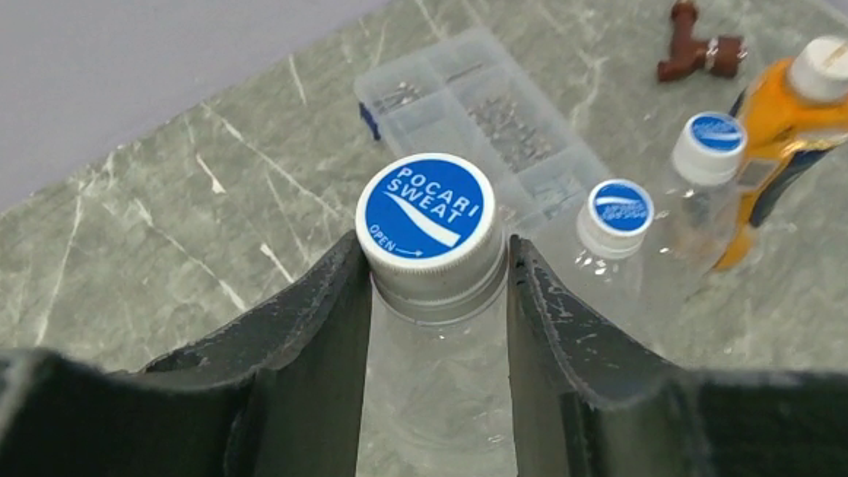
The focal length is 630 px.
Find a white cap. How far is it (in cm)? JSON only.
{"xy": [822, 70], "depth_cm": 32.4}
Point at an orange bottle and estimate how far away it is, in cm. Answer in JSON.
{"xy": [797, 114], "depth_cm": 34.4}
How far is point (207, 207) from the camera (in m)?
0.511
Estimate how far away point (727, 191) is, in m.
0.322
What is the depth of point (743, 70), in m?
0.617
